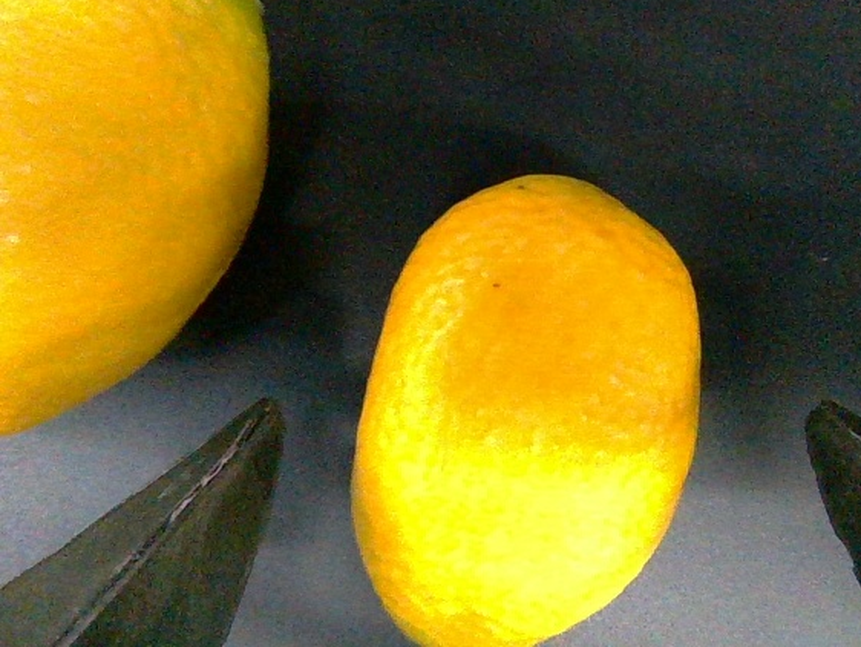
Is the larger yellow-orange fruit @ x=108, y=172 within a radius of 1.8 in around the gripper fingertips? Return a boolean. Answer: false
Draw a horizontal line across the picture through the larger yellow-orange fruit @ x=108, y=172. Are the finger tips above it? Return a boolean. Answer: false
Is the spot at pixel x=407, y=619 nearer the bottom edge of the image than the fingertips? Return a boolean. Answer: true
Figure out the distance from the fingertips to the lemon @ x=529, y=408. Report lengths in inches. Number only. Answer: 0.7
